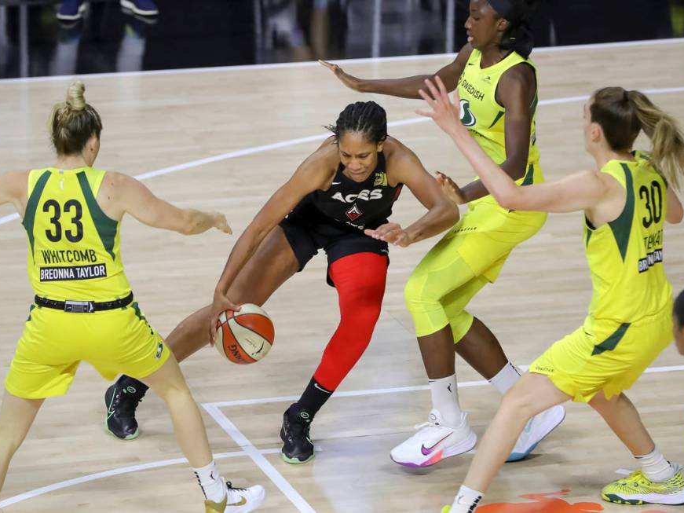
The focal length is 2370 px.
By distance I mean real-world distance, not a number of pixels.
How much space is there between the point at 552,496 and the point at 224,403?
7.82ft

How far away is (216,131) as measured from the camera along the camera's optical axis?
20.5 meters

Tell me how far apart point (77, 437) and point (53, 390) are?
211cm

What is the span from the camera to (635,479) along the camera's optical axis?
33.5ft

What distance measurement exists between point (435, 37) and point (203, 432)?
17.7m

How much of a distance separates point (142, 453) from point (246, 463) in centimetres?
53

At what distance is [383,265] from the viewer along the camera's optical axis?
11.2 meters

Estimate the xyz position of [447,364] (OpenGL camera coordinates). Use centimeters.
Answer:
(47, -48, -1058)

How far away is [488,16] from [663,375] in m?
2.63

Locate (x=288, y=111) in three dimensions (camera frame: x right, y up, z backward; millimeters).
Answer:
(-486, 1315, -21533)

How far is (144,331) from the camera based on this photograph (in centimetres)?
924

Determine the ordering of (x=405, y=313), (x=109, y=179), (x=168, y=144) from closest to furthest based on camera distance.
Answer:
(x=109, y=179) → (x=405, y=313) → (x=168, y=144)

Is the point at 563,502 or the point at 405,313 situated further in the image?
the point at 405,313

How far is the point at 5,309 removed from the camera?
1421cm

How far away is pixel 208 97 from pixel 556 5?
8.40m

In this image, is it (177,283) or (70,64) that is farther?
(70,64)

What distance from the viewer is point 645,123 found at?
9.15m

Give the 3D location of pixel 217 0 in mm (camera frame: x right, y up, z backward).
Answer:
(-1594, 3289, -30395)

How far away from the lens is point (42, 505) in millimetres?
10183

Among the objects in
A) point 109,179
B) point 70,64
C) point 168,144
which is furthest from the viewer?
point 70,64

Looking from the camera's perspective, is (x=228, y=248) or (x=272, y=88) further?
(x=272, y=88)

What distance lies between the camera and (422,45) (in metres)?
26.0

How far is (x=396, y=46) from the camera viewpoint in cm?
2590
